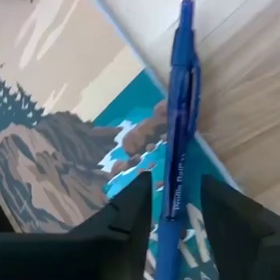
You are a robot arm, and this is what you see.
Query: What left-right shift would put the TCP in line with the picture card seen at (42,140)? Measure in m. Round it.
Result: Left 0.09 meters.
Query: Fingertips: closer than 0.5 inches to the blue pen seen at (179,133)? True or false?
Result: False.
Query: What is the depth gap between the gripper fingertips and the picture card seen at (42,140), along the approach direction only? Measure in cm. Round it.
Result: 8 centimeters.
